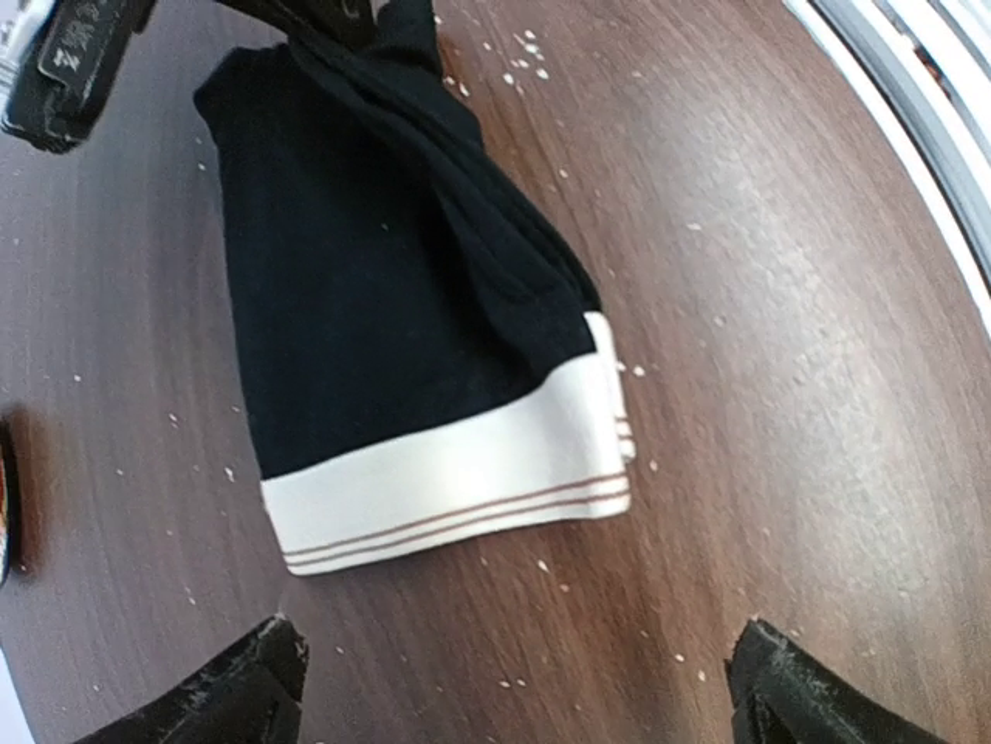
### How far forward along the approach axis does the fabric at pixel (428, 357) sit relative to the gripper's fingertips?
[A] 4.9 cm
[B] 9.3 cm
B

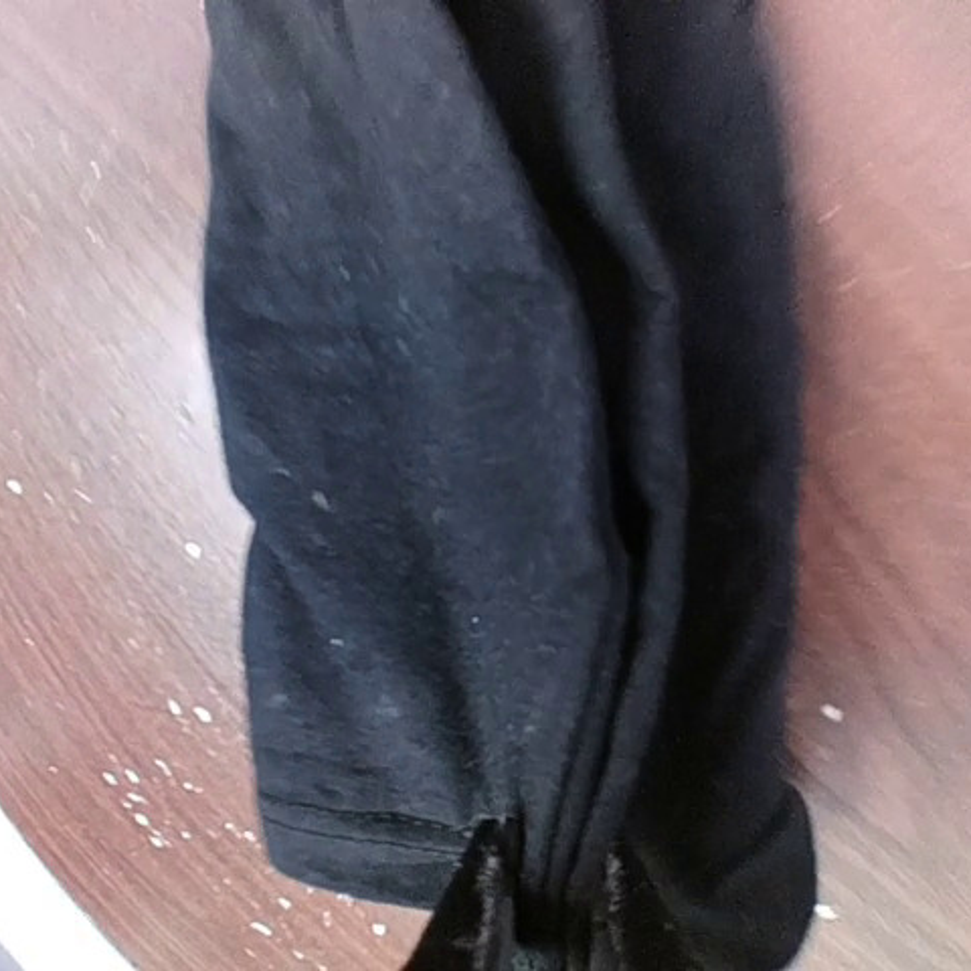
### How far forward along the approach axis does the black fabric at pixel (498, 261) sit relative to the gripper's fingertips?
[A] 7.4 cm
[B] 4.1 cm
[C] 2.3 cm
B

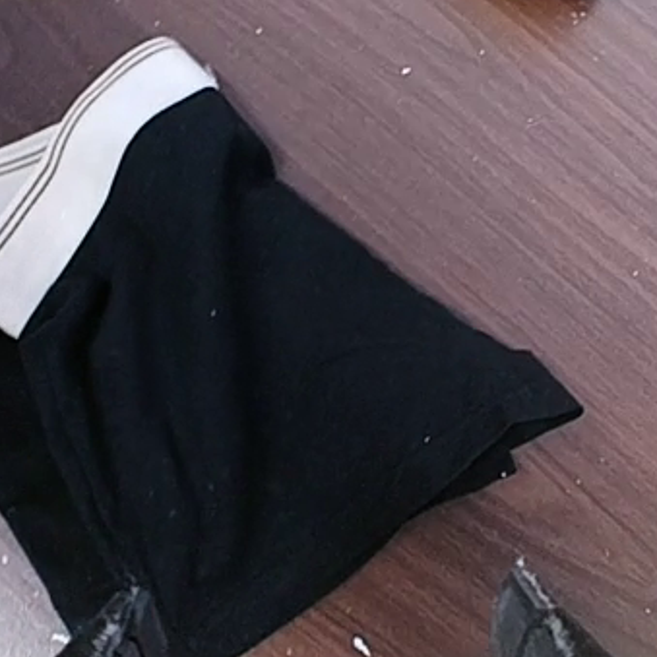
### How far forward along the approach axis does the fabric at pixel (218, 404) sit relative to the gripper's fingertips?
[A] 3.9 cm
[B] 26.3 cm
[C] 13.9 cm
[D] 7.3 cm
C

